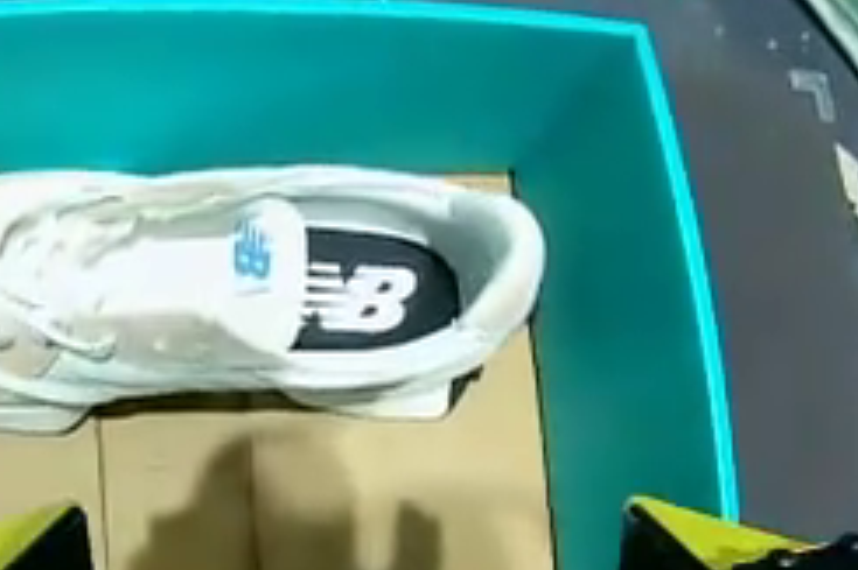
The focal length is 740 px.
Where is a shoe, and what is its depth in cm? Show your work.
Pixel: (183, 288)
Endpoints: (181, 171), (185, 391)
Span in pixels = sqrt((185 - 181)**2 + (391 - 171)**2) = 220 px
True span ~ 7.6 cm
Distance from the camera = focal length * true span / span in pixels = 740 * 7.6 / 220 = 25.6 cm
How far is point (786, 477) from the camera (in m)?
0.377
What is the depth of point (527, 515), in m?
0.334
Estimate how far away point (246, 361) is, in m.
0.226
